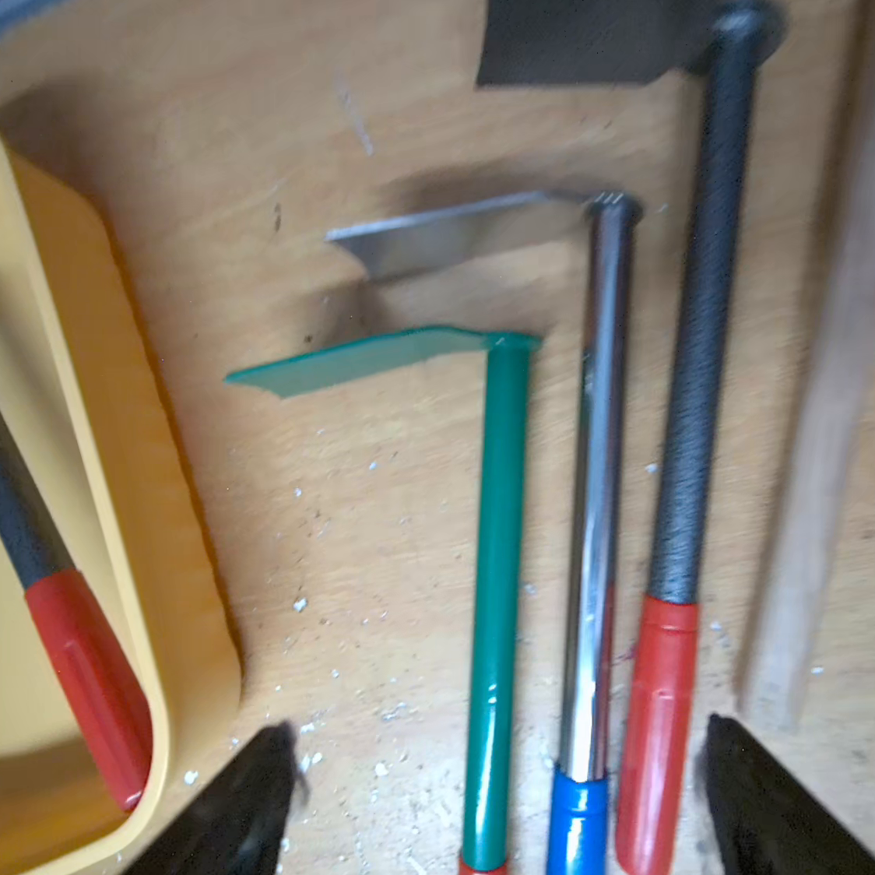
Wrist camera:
After mirroring the image left-to-right, would the red grip at x=99, y=683 sit to the right or left of the blue grip at x=577, y=822? Answer: right
If the two vertical halves of the frame changed places, would the red grip at x=99, y=683 be found to the left of the centre line? Answer: no
When handing tools across in bottom-to-top image order, which of the red grip at x=99, y=683 or the blue grip at x=577, y=822 passes over last? Answer: the red grip
Taking image rows numbered from the bottom, is the row of the blue grip at x=577, y=822 minus the row of the red grip at x=99, y=683 positive or negative? Answer: negative
